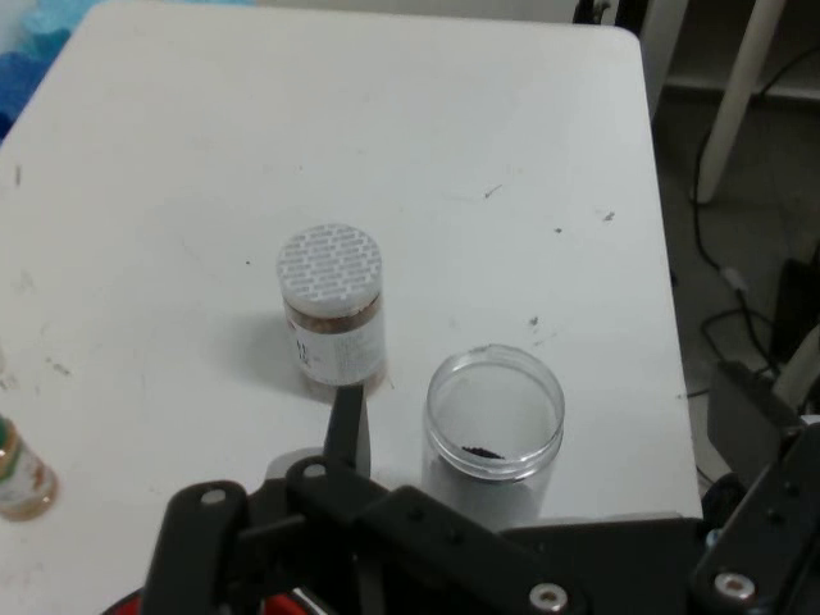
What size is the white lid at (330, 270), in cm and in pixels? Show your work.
Actual size ~ 6.1 cm
Edges: (278, 270), (381, 270)
Size in pixels = 381 - 278 = 103 px
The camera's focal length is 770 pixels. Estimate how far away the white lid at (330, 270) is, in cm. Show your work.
Distance from the camera = focal length * actual size / size in pixels = 770 * 6.1 / 103 = 45.6 cm
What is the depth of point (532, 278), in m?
0.611
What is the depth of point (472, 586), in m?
0.098
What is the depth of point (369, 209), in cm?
66.0
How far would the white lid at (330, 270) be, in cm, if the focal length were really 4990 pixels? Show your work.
Distance from the camera = focal length * actual size / size in pixels = 4990 * 6.1 / 103 = 295.5 cm
